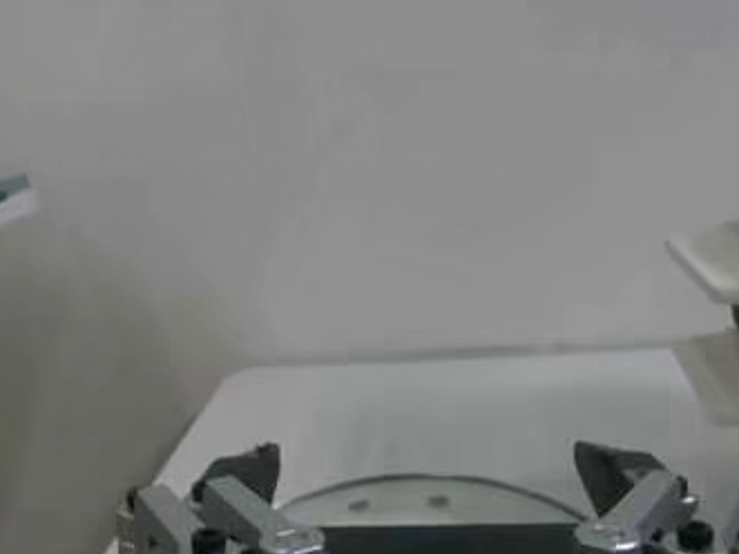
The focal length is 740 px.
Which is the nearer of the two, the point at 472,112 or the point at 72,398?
the point at 472,112

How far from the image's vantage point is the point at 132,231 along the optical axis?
0.719m

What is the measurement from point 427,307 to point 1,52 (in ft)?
1.509

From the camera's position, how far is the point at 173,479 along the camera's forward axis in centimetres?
55.6

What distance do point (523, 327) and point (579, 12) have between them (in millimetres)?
284

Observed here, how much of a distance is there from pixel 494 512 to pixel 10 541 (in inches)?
25.65

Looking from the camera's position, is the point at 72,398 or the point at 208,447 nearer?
the point at 208,447

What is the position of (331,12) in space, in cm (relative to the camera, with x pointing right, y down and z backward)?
(-3.2, -22.7, -63.3)

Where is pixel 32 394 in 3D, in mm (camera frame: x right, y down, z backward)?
(-359, 125, -790)

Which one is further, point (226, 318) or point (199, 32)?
point (226, 318)

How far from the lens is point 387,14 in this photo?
2.057 feet

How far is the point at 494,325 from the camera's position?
27.51 inches

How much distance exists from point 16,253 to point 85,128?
15.3cm

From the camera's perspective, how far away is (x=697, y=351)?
0.369 metres

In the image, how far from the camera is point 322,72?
2.130 ft

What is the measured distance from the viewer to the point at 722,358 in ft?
1.155

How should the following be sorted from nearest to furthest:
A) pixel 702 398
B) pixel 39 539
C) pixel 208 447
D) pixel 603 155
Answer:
pixel 702 398, pixel 208 447, pixel 603 155, pixel 39 539

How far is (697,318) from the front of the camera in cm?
67.1

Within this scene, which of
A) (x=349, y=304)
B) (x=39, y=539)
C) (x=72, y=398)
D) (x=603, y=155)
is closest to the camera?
(x=603, y=155)

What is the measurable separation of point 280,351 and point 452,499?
0.303 m

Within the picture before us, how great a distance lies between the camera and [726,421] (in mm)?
321

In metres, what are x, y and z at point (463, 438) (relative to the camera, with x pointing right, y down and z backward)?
(0.073, 0.125, -0.565)

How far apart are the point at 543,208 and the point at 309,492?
1.069ft
